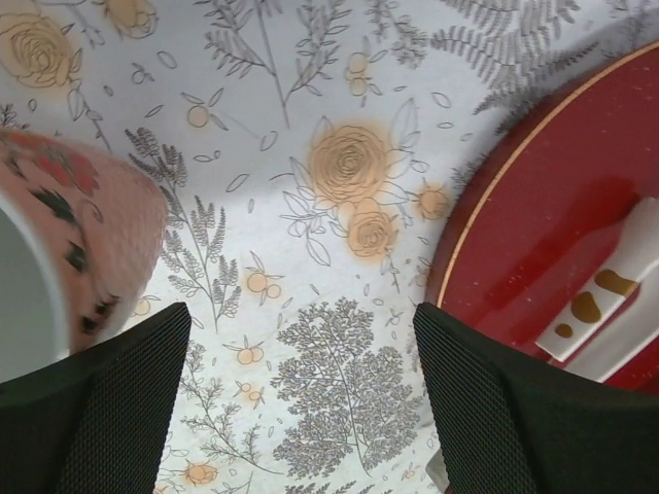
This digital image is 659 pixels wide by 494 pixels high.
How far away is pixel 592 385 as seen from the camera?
0.082 metres

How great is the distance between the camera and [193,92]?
189 mm

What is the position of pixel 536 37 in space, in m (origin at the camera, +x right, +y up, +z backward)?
(0.106, 0.107, -0.230)

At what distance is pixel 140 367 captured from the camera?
10.2 cm

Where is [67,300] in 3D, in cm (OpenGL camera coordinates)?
(-5.8, -1.2, -9.5)

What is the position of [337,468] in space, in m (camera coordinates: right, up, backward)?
(0.005, -0.158, -0.313)

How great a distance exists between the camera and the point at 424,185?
0.800ft

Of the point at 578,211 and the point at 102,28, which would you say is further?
the point at 578,211

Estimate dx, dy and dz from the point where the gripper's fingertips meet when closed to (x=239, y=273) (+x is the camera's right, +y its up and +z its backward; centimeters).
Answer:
(-3.8, 0.7, -8.1)

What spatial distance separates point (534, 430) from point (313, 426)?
0.783 feet

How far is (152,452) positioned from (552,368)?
0.319 ft

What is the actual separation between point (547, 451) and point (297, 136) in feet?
0.567

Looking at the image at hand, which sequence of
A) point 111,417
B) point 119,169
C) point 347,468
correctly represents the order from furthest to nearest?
point 347,468, point 119,169, point 111,417

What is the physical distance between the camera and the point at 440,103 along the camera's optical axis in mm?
228

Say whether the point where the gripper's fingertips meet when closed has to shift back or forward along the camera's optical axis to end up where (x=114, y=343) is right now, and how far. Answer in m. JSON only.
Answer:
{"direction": "back", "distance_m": 0.047}

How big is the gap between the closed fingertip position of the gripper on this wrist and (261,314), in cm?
10.1

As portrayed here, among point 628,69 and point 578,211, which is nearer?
point 628,69

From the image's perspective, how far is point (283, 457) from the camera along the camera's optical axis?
0.293 metres

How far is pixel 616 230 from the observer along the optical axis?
299 millimetres

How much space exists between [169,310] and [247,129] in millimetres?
103

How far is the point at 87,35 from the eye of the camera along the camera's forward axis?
0.169 m

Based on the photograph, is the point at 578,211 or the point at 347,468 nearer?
the point at 578,211

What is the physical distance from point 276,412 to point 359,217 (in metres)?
0.134

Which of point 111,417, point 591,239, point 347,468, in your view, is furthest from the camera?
point 347,468

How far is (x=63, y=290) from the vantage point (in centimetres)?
9.4

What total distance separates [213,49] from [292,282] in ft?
0.397

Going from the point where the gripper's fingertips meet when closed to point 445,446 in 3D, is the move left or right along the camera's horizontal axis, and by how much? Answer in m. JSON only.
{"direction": "right", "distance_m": 0.040}
